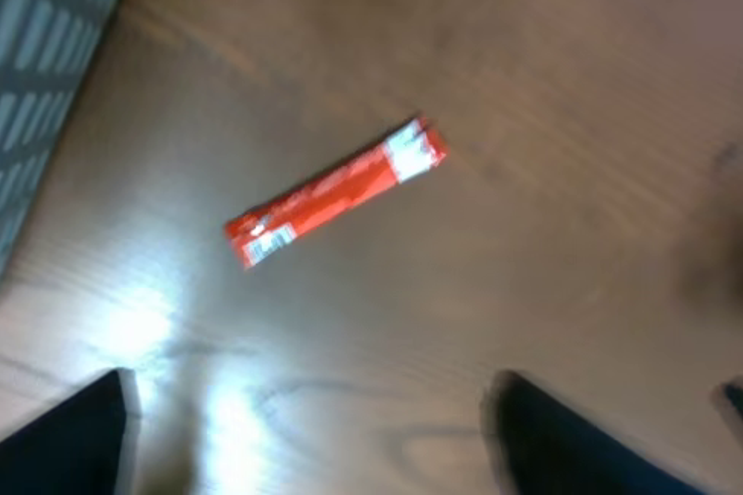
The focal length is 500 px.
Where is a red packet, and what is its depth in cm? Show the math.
Location: (407, 153)
Opposite edges: (233, 248), (438, 135)
Size in pixels = √((438 − 233)² + (248 − 135)²) = 234 px
True size ≈ 16.3 cm
Depth = focal length × true size ÷ size in pixels = 500 × 16.3 ÷ 234 = 34.8 cm
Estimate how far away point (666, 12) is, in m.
0.345
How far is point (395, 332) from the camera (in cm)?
37.5
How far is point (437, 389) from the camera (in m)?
0.389
